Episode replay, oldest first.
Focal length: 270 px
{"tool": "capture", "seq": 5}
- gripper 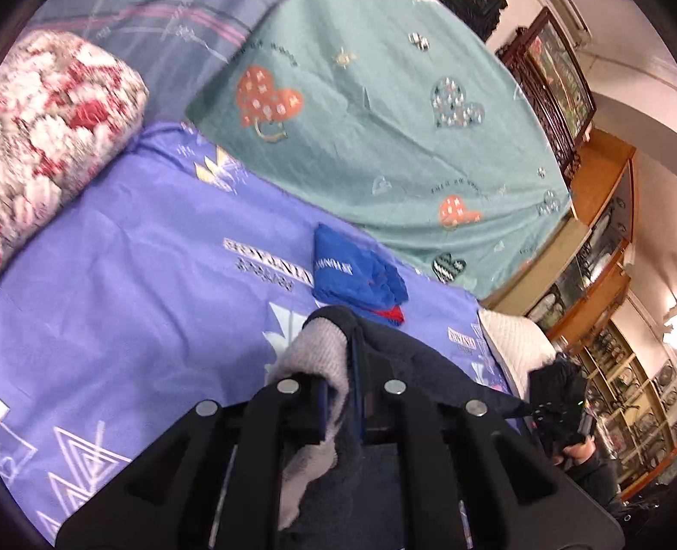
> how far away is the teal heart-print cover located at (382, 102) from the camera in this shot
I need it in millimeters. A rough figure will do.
~492 mm
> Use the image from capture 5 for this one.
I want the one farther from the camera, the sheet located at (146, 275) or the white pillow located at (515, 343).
the white pillow
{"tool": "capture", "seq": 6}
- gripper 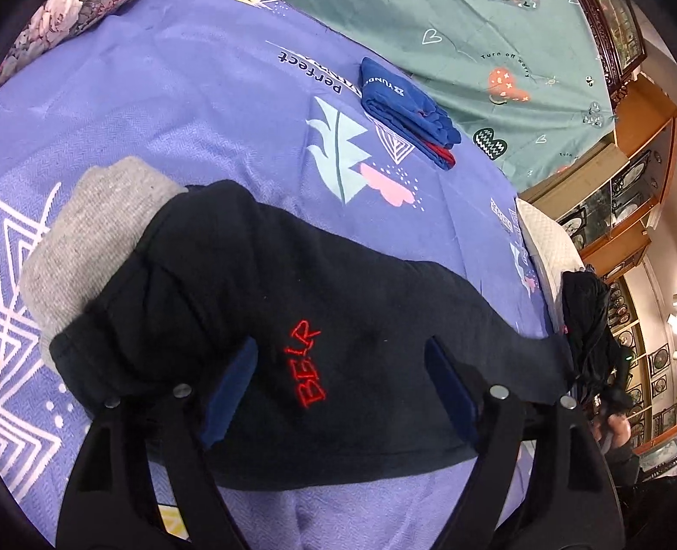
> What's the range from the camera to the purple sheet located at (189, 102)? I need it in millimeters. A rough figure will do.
~169 mm
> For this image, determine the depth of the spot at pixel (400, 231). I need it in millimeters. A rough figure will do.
~279 mm
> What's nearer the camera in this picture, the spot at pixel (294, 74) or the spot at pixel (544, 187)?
the spot at pixel (294, 74)
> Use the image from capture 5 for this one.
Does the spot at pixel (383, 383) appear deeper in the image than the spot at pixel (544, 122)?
no
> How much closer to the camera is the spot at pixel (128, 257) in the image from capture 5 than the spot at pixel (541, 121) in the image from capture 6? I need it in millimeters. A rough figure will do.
286 mm
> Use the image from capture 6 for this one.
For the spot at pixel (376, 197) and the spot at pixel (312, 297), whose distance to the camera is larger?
the spot at pixel (376, 197)
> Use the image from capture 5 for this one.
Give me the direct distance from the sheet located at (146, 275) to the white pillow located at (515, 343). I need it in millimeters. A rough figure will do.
~1031 mm
